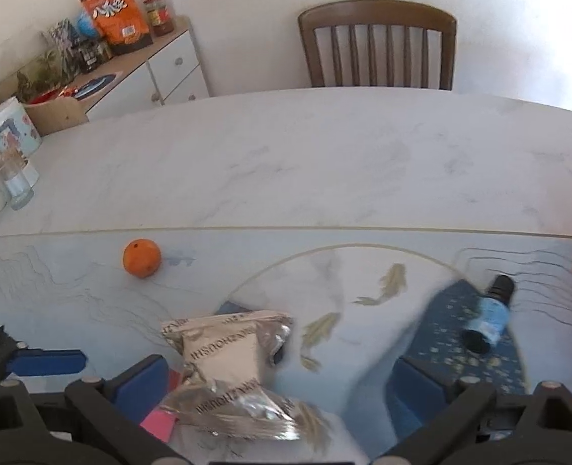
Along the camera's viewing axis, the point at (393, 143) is 42.1 cm out.
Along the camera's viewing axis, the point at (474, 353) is 23.1 cm out.
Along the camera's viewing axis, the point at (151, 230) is 38.5 cm out.
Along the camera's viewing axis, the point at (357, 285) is 29.1 cm out.
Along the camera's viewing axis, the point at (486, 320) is 22.1 cm out.
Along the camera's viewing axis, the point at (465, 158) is 38.4 cm out.
